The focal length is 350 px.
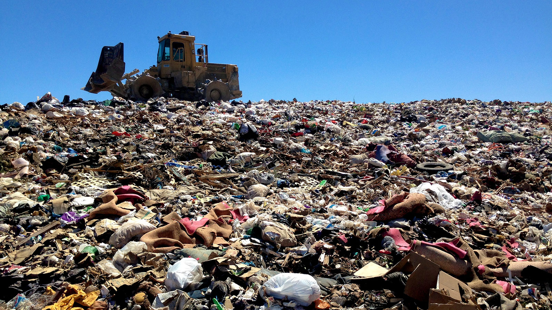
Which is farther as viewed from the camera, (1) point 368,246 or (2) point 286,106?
(2) point 286,106

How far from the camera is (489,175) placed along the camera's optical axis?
20.2 ft

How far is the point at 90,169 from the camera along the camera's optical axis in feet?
18.5

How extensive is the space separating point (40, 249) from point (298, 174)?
422 centimetres

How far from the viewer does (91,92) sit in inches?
469

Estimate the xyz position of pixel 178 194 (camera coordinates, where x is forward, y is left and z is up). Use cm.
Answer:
(517, 144, -58)

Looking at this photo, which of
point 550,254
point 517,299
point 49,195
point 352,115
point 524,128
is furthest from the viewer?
point 352,115

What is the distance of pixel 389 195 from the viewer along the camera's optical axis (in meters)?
5.05

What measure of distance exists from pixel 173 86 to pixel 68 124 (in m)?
6.81

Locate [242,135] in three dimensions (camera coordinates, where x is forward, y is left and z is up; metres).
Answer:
(8.34, 0.79, 0.47)

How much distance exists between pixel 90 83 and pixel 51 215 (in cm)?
912

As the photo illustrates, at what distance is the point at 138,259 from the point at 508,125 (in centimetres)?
1125

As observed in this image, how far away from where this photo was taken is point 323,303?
259 cm

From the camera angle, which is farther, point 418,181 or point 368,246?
point 418,181

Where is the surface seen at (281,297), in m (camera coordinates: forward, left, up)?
(2.55, -0.04, -1.04)

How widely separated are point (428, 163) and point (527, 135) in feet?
15.5

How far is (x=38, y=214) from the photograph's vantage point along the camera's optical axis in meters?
4.01

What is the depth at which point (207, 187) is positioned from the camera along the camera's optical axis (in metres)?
5.65

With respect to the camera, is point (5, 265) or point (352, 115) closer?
point (5, 265)

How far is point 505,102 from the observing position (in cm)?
1555

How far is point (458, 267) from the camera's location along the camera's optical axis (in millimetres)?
3012

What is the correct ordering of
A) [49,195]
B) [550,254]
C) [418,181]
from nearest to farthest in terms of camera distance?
1. [550,254]
2. [49,195]
3. [418,181]

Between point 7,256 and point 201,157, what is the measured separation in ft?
13.1
